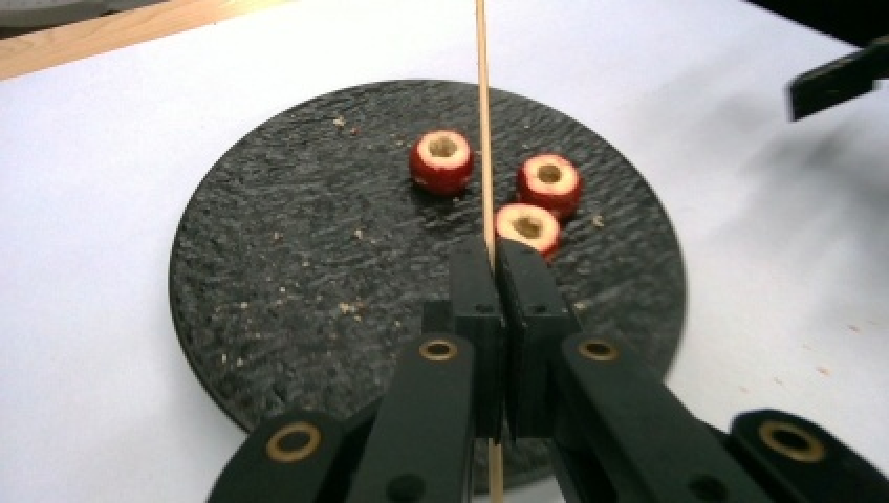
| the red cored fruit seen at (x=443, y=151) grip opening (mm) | 29 |
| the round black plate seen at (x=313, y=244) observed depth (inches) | 7.7 |
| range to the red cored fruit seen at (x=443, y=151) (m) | 0.220 |
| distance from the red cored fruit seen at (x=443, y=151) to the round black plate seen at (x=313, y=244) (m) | 0.076 |
